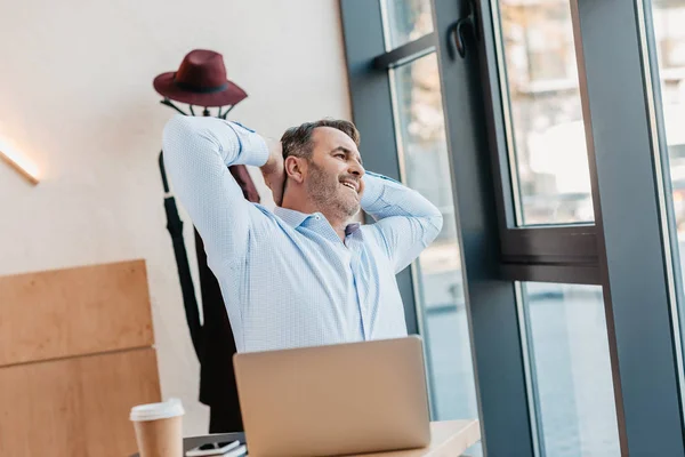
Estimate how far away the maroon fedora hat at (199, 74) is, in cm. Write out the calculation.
Endpoints: (155, 90), (244, 90)
Real size ≈ 34.7 cm
Size in the image = 244 − 155 = 89 px
Focal length ≈ 940 px
Depth = focal length × real size / size in the image = 940 × 34.7 / 89 = 366.5 cm
